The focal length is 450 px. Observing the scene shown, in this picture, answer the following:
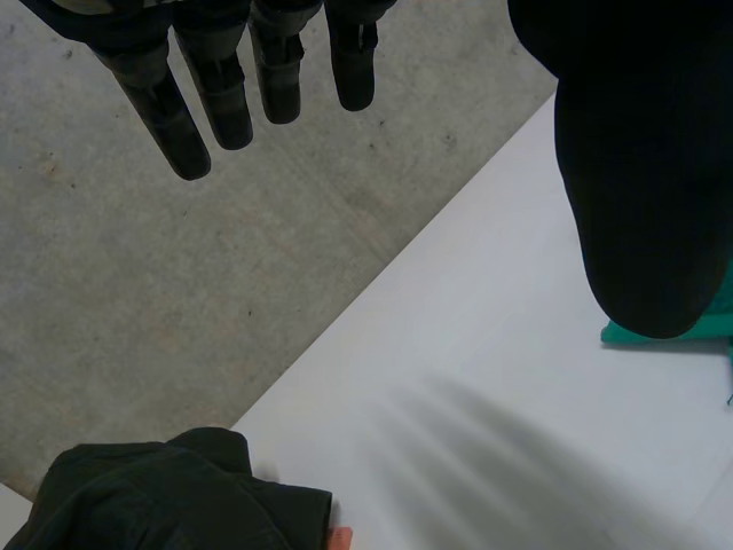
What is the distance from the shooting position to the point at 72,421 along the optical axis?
0.585 metres

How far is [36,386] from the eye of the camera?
0.567m

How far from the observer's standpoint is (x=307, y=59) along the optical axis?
649 mm

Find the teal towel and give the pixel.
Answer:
(693,332)

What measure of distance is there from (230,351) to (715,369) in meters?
0.565

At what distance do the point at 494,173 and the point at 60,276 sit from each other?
2.030 feet

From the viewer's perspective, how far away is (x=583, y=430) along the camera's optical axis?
249 mm

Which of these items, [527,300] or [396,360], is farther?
[396,360]

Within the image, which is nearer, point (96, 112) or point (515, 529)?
point (515, 529)

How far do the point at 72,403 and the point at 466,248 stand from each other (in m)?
0.545

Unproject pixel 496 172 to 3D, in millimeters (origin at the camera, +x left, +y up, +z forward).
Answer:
(-197, 163, 685)

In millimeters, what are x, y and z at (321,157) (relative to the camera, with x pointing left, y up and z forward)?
(69, 180, 668)

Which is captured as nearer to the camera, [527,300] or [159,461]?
[159,461]

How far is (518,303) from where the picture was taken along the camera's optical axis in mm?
381

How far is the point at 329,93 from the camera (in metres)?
0.664

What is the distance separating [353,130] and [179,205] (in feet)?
0.905

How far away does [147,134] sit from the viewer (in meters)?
0.587

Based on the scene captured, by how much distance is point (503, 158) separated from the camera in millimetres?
719
